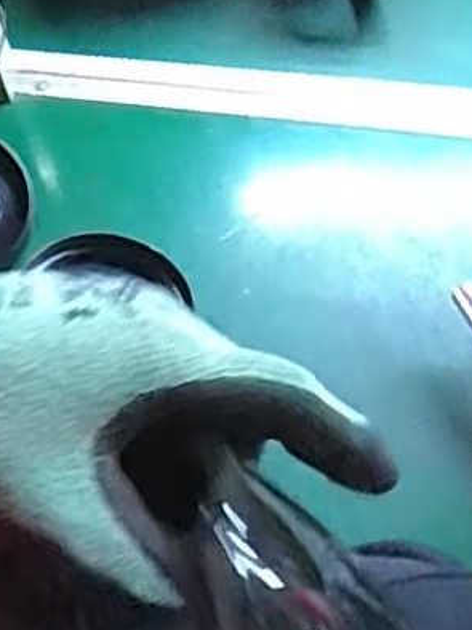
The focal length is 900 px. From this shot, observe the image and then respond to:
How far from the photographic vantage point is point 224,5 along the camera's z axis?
0.767m

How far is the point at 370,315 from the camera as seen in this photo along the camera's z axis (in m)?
0.644

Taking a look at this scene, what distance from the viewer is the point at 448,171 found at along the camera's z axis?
0.678m

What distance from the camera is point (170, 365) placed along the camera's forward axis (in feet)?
0.823

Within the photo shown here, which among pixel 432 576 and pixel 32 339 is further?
pixel 432 576

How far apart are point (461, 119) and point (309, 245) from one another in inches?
6.29

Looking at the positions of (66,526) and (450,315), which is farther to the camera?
(450,315)

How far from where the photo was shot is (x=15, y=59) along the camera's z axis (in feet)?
2.337

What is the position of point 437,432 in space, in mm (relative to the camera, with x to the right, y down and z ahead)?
(138, 80, 621)

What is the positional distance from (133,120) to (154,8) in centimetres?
14.4

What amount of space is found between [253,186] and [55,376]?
455 millimetres

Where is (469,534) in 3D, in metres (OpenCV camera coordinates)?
(0.156, 0.146, 0.612)

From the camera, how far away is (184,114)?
27.70 inches

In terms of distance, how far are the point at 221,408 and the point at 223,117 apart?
1.572 feet

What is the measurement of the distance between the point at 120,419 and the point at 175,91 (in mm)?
513

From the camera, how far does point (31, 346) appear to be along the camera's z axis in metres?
0.244

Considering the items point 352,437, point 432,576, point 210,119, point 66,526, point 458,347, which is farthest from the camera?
point 210,119

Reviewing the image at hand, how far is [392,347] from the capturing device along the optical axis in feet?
2.088

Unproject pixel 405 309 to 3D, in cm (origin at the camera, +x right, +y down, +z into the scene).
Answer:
(12.1, -0.5, 64.4)

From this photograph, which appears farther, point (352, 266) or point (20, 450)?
point (352, 266)

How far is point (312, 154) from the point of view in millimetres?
688

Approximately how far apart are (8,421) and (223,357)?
0.206ft

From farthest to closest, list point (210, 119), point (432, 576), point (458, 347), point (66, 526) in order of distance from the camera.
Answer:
point (210, 119) → point (458, 347) → point (432, 576) → point (66, 526)
